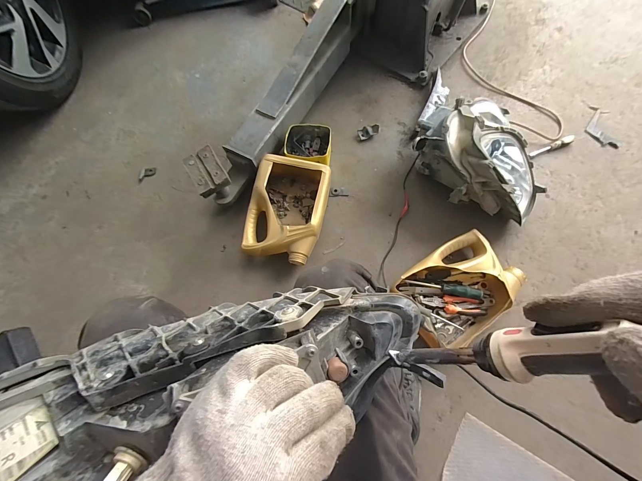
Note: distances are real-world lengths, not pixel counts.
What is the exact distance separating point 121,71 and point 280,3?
0.710 meters

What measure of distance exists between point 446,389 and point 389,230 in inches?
16.64

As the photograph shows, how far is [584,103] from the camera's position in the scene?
92.0 cm

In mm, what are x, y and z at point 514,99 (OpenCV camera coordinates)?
(664, -484, 934)

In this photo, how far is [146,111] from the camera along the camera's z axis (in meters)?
0.977

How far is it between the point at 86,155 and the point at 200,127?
1.302 ft

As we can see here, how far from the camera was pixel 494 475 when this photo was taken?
592 mm

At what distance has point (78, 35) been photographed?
3.358ft

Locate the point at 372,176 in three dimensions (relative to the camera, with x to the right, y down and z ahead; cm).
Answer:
(16.2, -20.2, 85.6)

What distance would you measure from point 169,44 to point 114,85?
0.274 meters

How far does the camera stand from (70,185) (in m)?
0.874

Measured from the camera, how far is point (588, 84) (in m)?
0.956

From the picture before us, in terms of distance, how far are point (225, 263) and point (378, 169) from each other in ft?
1.794

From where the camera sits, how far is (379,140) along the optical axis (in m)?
0.899

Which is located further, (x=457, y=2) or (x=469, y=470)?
(x=457, y=2)

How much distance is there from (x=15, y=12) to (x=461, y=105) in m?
1.344

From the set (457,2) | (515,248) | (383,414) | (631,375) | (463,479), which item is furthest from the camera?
(457,2)

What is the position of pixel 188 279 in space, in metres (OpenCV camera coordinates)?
(-0.370, 0.110, 0.755)

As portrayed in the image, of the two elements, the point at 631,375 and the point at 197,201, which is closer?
the point at 631,375

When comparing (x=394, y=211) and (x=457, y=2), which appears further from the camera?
(x=457, y=2)

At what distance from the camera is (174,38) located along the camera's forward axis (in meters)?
1.113

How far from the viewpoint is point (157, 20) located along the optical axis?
115.8cm

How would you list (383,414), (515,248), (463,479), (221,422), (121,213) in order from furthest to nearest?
1. (121,213)
2. (515,248)
3. (463,479)
4. (383,414)
5. (221,422)
